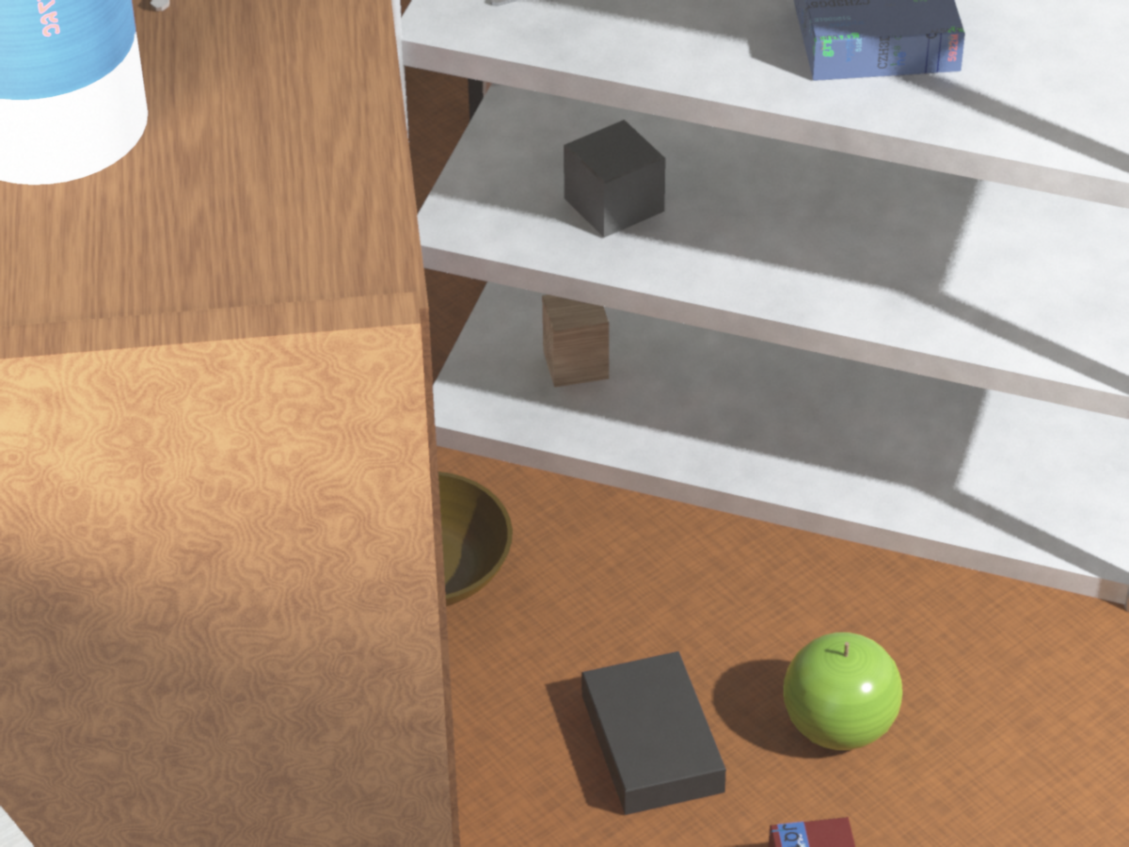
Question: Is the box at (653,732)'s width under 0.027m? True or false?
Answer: False

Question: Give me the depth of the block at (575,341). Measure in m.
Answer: 1.81m

